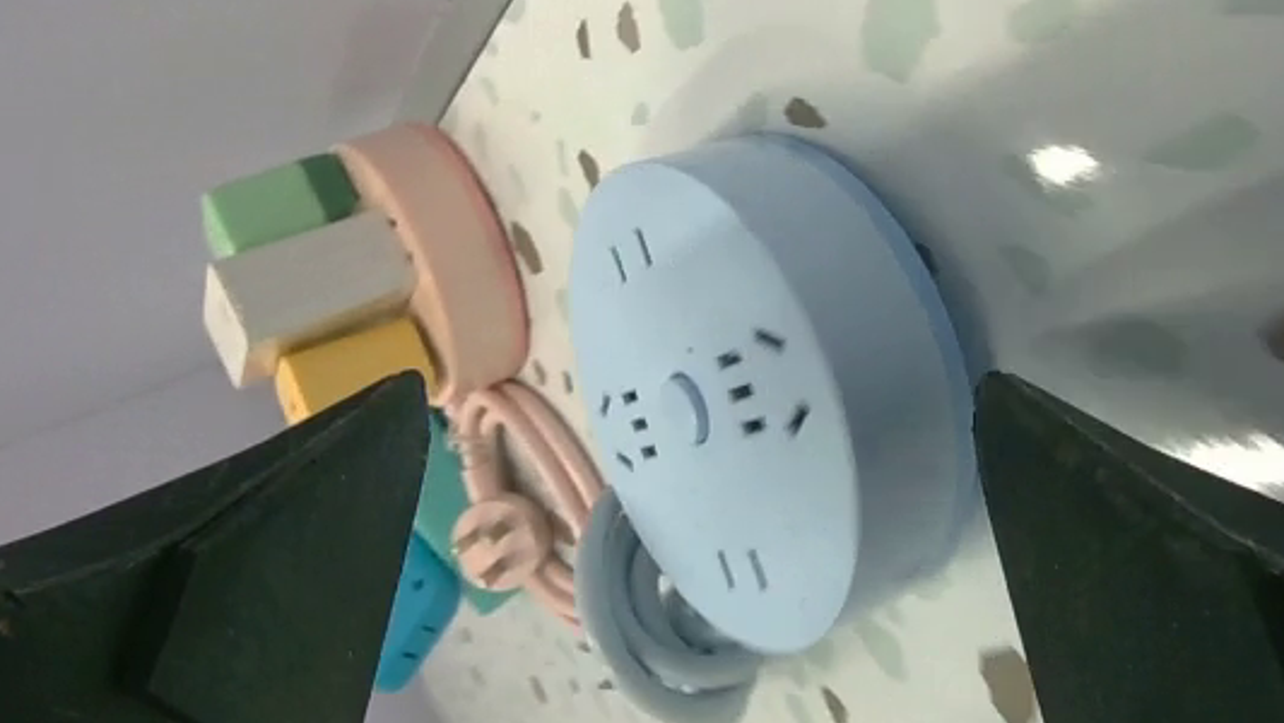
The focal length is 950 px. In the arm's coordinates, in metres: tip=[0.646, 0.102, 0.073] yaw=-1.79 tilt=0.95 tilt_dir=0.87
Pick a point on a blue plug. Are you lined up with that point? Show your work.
Blue plug: pixel (425, 608)
Where the gripper would land, going straight down: (769, 366)
Offset right in the picture ≈ -0.189 m
Offset up in the picture ≈ -0.209 m
Picture right, in the arm's axes = (cos(yaw), sin(yaw)) = (cos(-1.79), sin(-1.79)) = (-0.217, -0.976)
Picture up, in the arm's axes = (-sin(yaw), cos(yaw)) = (0.976, -0.217)
Move = offset right × picture right + offset up × picture up = -0.189 × (-0.217, -0.976) + (-0.209) × (0.976, -0.217) = (-0.163, 0.230) m
New position = tip + move = (0.646, 0.102) + (-0.163, 0.230) = (0.483, 0.332) m
Distance to move = √((-0.163)² + 0.230²) = 0.282 m
Lined up (within 0.02 m)? 0.282 ≥ 0.02, so no
